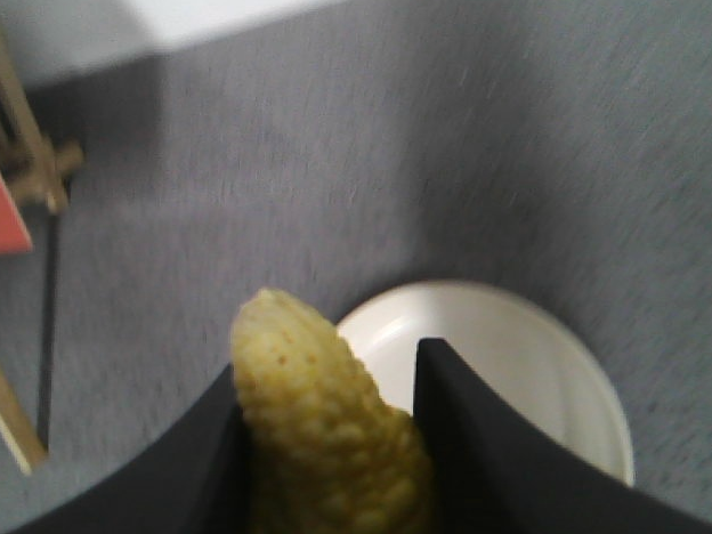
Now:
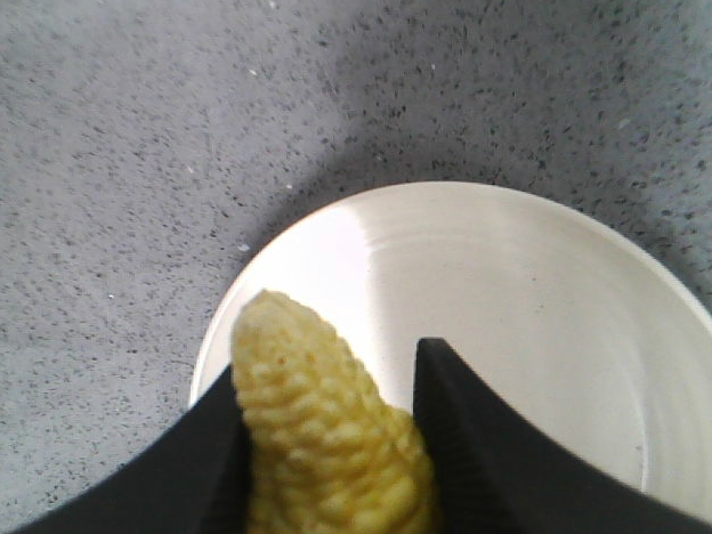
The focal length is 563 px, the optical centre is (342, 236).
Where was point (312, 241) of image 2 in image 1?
[368, 314]
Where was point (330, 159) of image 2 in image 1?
[377, 277]
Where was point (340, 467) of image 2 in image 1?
moved
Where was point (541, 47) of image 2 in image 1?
[488, 222]
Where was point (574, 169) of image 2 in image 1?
[509, 282]
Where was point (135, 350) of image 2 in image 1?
hidden
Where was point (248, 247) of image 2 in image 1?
hidden
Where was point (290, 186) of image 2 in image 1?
[353, 292]
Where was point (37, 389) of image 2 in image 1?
hidden
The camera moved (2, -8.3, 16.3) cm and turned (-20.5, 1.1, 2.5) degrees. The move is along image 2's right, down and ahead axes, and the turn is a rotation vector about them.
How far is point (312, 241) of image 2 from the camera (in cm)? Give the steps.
Match in image 1: (368, 314)
Lens distortion: small
With the camera's turn undone = (368, 314) rotated by (20.5, -1.1, -2.5) degrees = (356, 109)
Disparity in y = 109 - 241 = -132 px
Pixels from centre = 109 - 236 = -127 px
Depth = (focal length * move down - pixels from centre * move ahead) / disparity = (563 * (-8.3) - (-127) * 16.3) / (-132) = (-4672.9 - (-2070.1)) / (-132) = -2602.8 / (-132) = 19.7 cm
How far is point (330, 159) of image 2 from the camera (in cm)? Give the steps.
Match in image 1: (377, 277)
Lens distortion: small
With the camera's turn undone = (377, 277) rotated by (20.5, -1.1, -2.5) degrees = (364, 70)
Disparity in y = 70 - 159 = -89 px
Pixels from centre = 70 - 236 = -166 px
Depth = (focal length * move down - pixels from centre * move ahead) / disparity = (563 * (-8.3) - (-166) * 16.3) / (-89) = (-4672.9 - (-2705.8)) / (-89) = -1967.1 / (-89) = 22.1 cm
